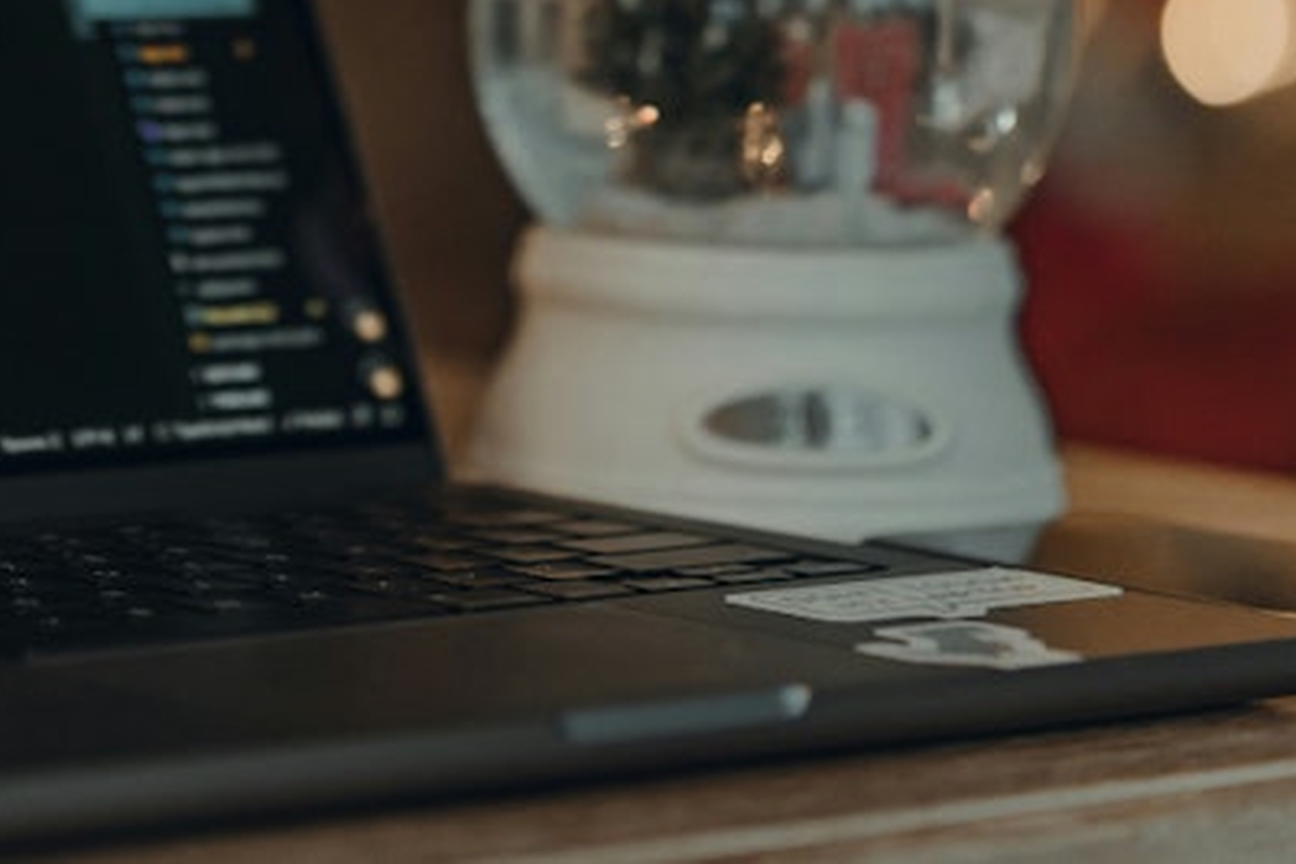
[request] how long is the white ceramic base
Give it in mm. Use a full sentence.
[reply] The true length of the white ceramic base, not its pixel size, is 99 millimetres.
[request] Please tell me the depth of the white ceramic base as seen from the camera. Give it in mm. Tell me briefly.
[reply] The depth at the white ceramic base is 1033 millimetres.
